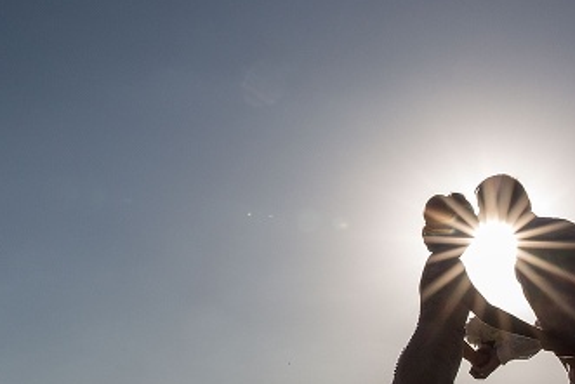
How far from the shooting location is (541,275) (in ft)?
27.4

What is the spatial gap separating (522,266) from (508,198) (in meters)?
0.65

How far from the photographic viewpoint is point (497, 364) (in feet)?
30.1

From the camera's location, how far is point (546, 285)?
8277 millimetres

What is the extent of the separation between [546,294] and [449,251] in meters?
1.08

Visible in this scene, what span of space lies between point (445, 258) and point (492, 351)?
107 cm

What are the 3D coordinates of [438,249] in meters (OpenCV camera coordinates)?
(1.45, 0.57, 9.07)

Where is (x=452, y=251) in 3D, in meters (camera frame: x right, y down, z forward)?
(1.57, 0.58, 9.03)

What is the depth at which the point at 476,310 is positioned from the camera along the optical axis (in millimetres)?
9082

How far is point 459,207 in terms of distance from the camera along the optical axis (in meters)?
9.12

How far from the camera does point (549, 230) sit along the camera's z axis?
845 centimetres

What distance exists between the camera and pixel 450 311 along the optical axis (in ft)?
29.4

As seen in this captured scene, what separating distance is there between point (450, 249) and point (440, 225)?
0.83 feet

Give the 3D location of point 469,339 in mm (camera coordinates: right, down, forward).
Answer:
(1806, 1490, 9364)

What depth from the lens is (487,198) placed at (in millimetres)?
8908

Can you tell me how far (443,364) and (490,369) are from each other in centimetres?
65

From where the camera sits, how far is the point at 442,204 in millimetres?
9102
